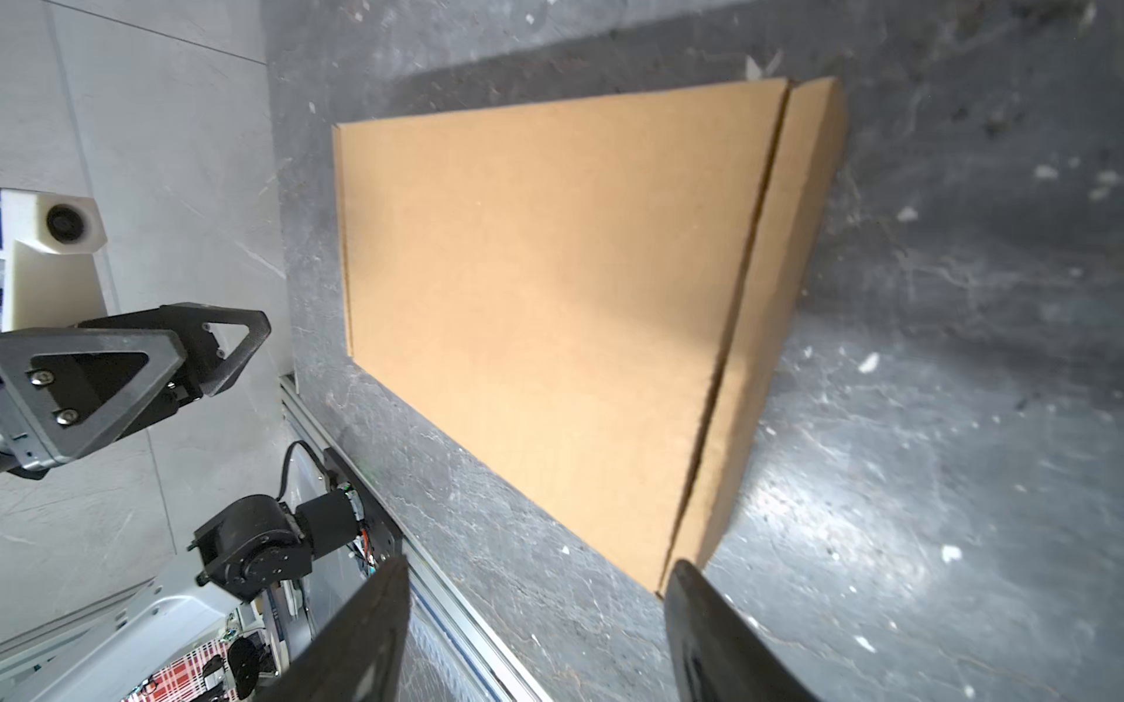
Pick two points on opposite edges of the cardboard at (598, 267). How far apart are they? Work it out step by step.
Actual span ≈ 16.7 cm
Edge pixels: (586, 99), (620, 567)
Span in pixels = √((620 - 586)² + (567 - 99)²) = 469 px
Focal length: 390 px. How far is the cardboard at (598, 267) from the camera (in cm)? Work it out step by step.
Depth = focal length · actual span / span in pixels = 390 · 16.7 / 469 = 13.9 cm
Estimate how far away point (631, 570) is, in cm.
15.6
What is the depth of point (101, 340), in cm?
20.8
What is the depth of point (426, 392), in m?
0.242
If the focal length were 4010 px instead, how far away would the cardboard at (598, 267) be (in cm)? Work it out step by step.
Depth = focal length · actual span / span in pixels = 4010 · 16.7 / 469 = 142.8 cm
